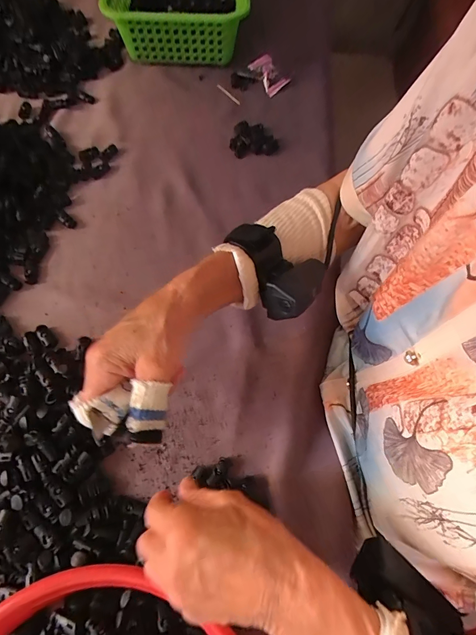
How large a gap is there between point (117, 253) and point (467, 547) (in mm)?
441

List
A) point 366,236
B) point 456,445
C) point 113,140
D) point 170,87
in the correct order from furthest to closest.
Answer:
point 170,87 → point 113,140 → point 366,236 → point 456,445

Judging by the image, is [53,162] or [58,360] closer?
[58,360]

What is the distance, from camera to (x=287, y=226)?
0.32 meters

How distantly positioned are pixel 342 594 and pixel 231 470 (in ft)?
0.49

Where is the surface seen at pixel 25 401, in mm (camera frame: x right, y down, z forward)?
(-199, 80, 318)

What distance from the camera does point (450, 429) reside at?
0.662 feet

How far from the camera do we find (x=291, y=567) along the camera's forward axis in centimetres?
19.1

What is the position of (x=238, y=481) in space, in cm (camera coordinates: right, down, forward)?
(0.1, 15.5, 31.2)

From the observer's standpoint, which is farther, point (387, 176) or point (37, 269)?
point (37, 269)

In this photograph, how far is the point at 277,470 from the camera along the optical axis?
12.55 inches

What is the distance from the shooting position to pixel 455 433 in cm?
19.8

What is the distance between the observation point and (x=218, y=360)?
0.37 m

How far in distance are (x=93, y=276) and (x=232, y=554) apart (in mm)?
336

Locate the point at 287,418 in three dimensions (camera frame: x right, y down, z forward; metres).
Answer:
(0.051, 0.105, 0.345)

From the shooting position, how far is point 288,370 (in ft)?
1.22

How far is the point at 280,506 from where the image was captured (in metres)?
0.30

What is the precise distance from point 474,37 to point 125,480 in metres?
0.40

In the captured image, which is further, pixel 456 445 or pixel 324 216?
pixel 324 216

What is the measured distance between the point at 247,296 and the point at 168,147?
328 mm

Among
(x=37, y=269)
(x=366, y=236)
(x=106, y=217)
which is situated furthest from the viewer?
(x=106, y=217)

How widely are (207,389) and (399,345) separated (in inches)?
7.44

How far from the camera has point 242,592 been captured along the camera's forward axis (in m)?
0.19
